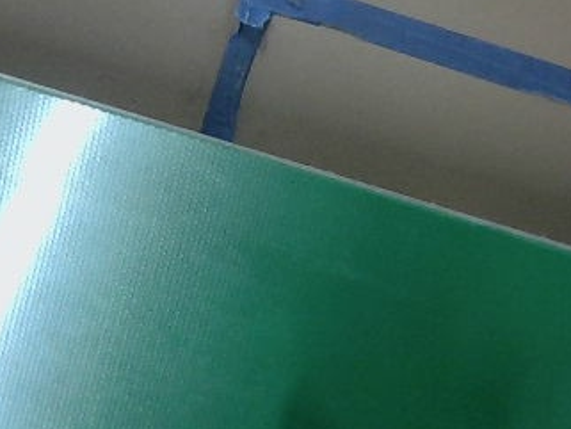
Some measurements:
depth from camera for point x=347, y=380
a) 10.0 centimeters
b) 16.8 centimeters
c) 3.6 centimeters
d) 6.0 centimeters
b
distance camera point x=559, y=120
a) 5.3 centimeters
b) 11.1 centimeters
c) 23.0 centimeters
c
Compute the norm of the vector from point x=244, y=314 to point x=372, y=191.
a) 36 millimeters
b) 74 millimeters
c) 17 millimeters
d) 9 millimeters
a
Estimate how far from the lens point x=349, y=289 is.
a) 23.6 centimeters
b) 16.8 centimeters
b
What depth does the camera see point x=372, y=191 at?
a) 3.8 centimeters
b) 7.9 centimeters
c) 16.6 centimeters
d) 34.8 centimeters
c
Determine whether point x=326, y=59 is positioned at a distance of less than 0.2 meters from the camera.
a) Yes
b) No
b
